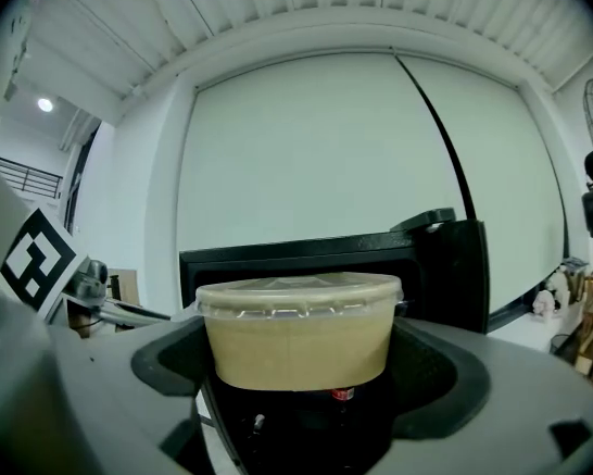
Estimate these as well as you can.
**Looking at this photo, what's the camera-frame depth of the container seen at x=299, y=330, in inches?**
2.1 inches

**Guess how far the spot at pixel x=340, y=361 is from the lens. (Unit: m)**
0.057 meters

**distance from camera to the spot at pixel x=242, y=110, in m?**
0.983 meters

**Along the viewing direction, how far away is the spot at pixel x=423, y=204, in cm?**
66.4 centimeters

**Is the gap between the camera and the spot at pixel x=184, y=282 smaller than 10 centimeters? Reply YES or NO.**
NO

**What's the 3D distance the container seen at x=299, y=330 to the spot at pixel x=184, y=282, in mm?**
264 millimeters

